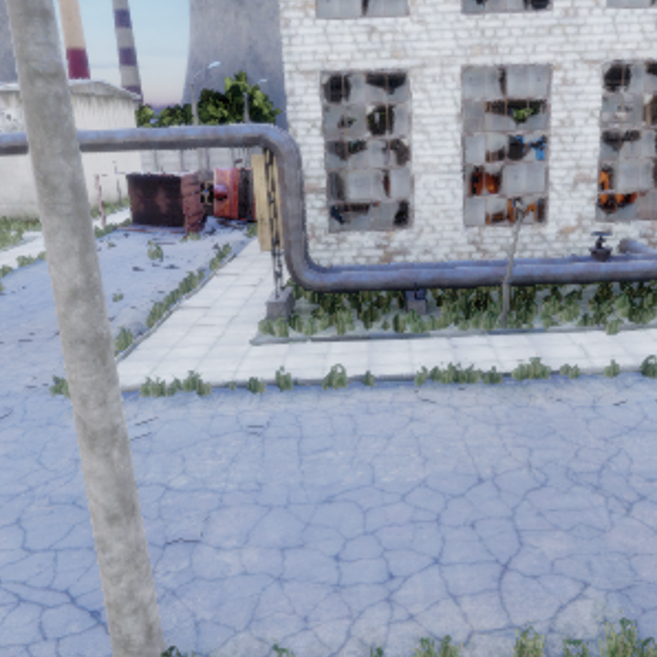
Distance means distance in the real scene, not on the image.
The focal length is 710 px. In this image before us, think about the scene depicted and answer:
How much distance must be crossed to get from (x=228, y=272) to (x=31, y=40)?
22.0 metres

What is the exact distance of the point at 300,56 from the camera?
22.5 m

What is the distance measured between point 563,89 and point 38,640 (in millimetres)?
20858

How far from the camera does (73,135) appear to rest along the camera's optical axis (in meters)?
5.79

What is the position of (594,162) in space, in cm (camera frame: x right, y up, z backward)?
(882, 549, -2260)

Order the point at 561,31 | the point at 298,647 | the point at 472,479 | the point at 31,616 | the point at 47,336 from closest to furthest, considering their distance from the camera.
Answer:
1. the point at 298,647
2. the point at 31,616
3. the point at 472,479
4. the point at 47,336
5. the point at 561,31

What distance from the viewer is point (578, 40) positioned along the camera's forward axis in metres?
21.6

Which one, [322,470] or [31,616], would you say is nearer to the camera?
[31,616]

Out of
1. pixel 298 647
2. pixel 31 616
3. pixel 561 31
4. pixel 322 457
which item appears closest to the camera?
pixel 298 647

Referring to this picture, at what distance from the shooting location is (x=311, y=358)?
16817 millimetres

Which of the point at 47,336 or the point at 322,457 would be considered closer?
the point at 322,457

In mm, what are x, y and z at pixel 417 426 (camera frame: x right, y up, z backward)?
(1667, -1782, -12690)

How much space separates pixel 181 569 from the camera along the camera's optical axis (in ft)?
29.7

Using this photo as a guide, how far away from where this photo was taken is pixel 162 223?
41.0 metres

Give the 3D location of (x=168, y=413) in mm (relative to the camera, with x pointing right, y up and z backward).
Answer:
(-3063, -1668, -14169)

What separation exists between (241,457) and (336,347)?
6.07 metres

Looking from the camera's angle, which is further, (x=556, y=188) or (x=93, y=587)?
(x=556, y=188)

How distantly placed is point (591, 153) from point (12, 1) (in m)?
20.6

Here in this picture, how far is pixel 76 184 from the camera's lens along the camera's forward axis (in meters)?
5.83

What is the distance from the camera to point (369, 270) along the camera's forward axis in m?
20.8

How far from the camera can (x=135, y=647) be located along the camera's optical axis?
6882 millimetres

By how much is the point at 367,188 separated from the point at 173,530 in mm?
30186

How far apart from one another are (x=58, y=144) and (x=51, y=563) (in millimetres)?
6026
